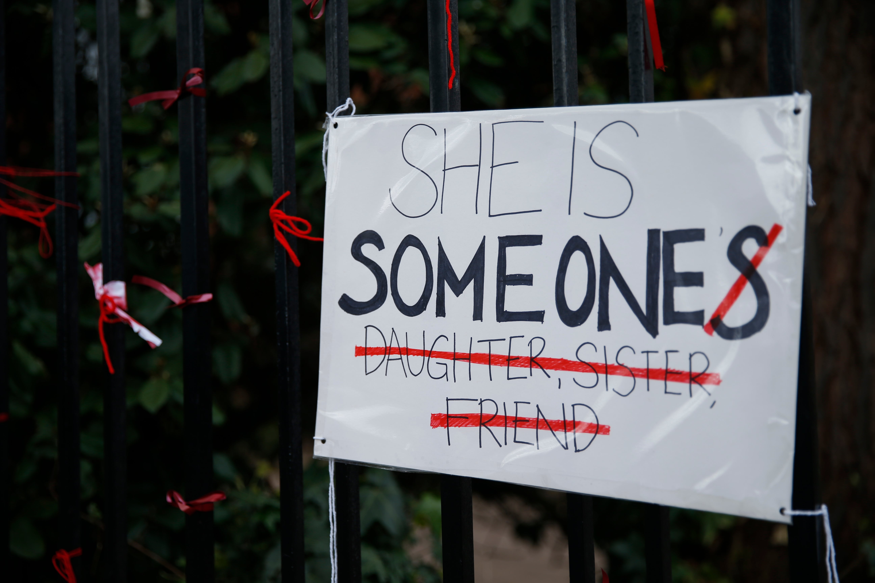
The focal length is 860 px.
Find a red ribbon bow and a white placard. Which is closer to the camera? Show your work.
Red ribbon bow: pixel (115, 309), depth ≈ 84.7 cm
White placard: pixel (570, 298), depth ≈ 67.4 cm
Compare the depths: 67.4 < 84.7
Closer to the camera: white placard
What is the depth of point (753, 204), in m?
0.622
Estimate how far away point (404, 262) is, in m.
0.734
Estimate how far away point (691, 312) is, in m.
0.641
